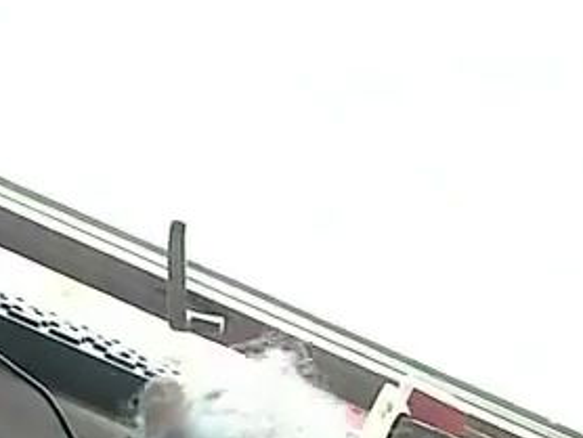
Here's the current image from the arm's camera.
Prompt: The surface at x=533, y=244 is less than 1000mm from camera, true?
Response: Yes.

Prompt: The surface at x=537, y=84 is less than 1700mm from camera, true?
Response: Yes.

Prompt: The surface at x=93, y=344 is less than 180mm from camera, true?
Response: No.

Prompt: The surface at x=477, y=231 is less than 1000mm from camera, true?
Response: Yes.

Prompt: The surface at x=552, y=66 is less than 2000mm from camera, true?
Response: Yes.

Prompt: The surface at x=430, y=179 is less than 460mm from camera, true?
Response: No.

